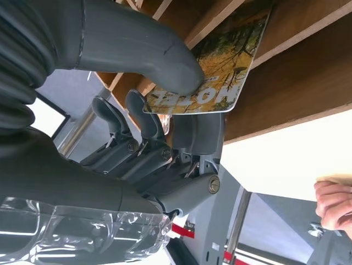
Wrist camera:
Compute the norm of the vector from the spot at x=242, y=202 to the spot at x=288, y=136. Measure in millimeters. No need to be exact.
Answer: Best guess: 1888 mm.
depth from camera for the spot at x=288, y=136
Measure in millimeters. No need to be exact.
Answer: I'd say 362 mm.
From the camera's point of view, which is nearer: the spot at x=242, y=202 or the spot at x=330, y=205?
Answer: Looks like the spot at x=330, y=205.
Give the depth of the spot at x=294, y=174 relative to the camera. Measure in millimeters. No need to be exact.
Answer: I'd estimate 452 mm.
